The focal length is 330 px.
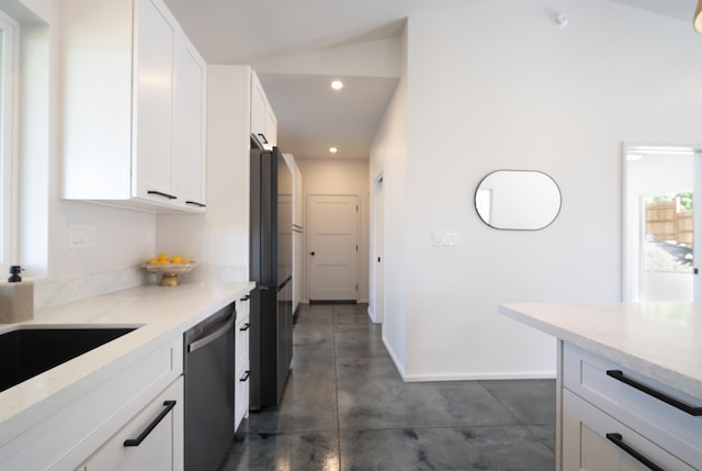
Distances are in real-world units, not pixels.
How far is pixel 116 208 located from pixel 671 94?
13.9ft

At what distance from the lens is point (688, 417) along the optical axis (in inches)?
26.5

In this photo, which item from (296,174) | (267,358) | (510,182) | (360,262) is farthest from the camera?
(360,262)

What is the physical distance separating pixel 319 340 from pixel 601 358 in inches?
118

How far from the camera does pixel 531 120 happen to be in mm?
2684

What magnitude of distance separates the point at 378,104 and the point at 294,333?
278cm

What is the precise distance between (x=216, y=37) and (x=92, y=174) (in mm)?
1886

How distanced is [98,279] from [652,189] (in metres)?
6.47

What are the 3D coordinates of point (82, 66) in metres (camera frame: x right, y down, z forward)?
(-1.10, -0.69, 1.33)

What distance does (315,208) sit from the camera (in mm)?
5680

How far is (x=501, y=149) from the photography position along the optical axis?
2.66 meters

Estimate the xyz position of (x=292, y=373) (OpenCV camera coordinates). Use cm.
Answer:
(-49, 114, 269)

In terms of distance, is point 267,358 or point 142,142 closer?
point 142,142

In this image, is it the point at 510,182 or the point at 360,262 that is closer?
the point at 510,182

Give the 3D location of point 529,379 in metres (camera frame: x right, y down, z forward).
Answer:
(1.44, 1.16, 2.64)

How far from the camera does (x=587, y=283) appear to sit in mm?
2701

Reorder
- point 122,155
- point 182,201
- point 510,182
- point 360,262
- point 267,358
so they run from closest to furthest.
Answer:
1. point 122,155
2. point 182,201
3. point 267,358
4. point 510,182
5. point 360,262

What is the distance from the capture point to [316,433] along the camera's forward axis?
1.89 meters

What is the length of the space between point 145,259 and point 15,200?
73cm

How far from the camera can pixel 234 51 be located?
2816 mm

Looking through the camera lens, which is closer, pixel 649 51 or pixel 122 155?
pixel 122 155

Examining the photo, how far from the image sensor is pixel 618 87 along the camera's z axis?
2744mm

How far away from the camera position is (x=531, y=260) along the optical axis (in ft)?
8.78
